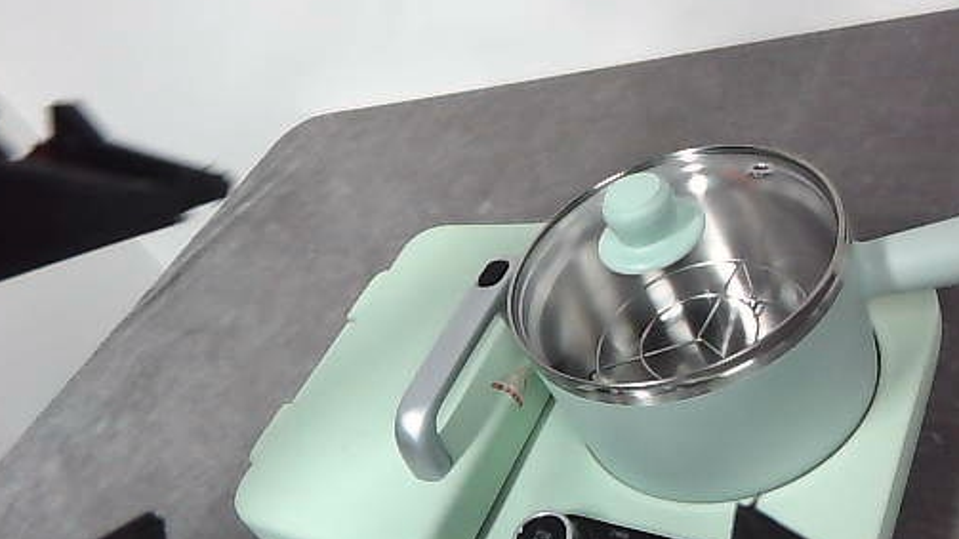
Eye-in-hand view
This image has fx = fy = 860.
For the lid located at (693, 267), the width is 4.0 inches.
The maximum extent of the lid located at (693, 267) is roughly 5.9 inches.
